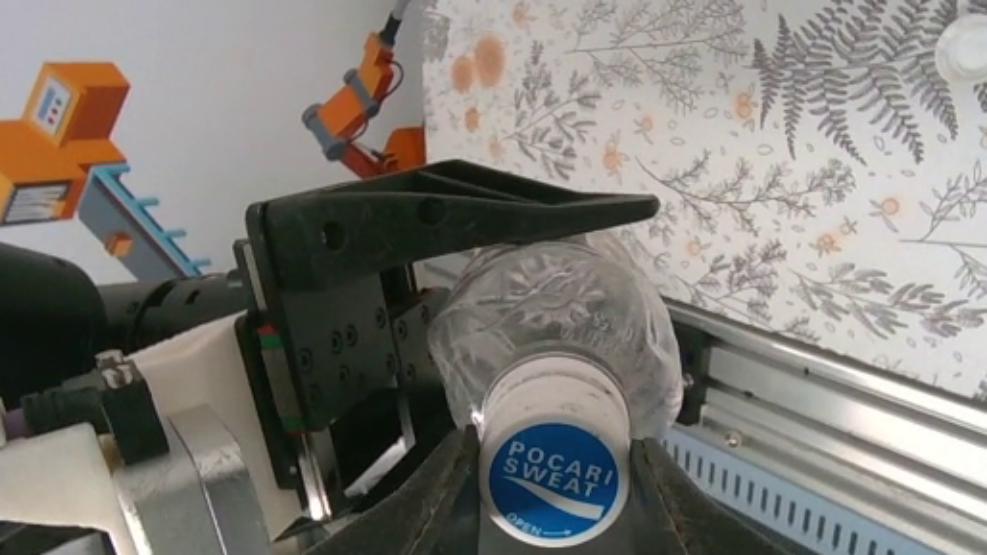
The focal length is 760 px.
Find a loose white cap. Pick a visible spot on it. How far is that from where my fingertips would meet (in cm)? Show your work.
Where the fingertips would meet: at (557, 449), depth ≈ 14.9 cm
Loose white cap: at (978, 45), depth ≈ 34.6 cm
Forward = object depth - fingertip depth = 34.6 - 14.9 = 19.7 cm
Right of the fingertips ≈ 19.2 cm
Down from the fingertips ≈ -16.1 cm
Distance = √(forward² + right² + down²) = √(19.7² + 19.2² + (-16.1)²) = 31.9 cm
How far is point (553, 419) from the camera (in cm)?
13.8
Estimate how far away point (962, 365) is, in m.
0.39
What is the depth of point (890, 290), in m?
0.41
